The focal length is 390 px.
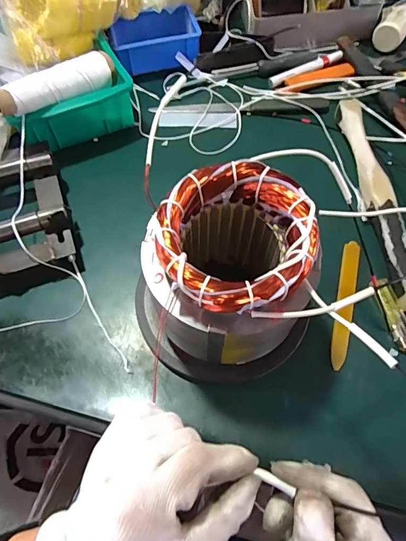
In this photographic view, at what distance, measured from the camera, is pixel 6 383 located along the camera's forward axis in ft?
1.370

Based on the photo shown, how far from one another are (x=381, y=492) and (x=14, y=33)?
2.237 ft

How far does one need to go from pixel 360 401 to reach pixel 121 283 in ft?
0.999

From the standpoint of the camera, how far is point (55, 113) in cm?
52.2

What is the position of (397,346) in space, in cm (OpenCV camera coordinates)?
(21.4, 8.3, 42.5)

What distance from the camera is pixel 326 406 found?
39.7 cm

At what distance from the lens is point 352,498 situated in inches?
8.93

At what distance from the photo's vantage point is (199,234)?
0.369 metres

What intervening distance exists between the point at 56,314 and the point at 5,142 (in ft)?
0.854

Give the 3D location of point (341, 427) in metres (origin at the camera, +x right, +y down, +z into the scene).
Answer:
(0.139, 0.158, 0.388)

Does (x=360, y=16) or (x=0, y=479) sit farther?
(x=0, y=479)

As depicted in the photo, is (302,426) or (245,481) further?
(302,426)

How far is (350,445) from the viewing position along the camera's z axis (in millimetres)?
381

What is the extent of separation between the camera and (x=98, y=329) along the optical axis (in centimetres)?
44.5

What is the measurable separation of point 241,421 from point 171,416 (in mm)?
166

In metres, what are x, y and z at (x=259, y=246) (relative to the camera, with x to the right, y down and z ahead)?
(0.058, -0.025, 0.394)

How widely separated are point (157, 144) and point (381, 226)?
0.336 meters

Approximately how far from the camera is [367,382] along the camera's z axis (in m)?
0.408

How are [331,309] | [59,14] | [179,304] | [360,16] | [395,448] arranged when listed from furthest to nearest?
[360,16]
[59,14]
[395,448]
[179,304]
[331,309]

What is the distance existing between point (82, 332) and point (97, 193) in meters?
0.207

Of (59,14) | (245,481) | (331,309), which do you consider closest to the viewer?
(245,481)

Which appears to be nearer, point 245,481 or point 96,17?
point 245,481

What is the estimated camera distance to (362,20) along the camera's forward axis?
0.660m
